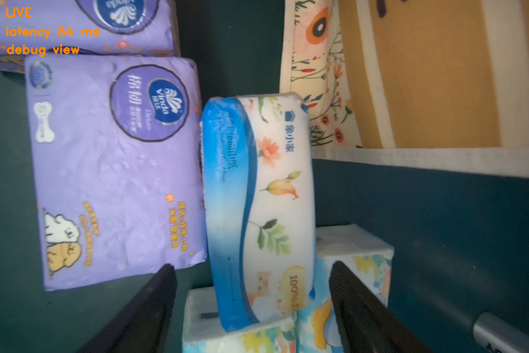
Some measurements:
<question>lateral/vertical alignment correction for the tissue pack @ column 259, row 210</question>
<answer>Right by 0.7 cm / up by 1.3 cm</answer>
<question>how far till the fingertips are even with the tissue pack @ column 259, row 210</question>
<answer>3.3 cm</answer>
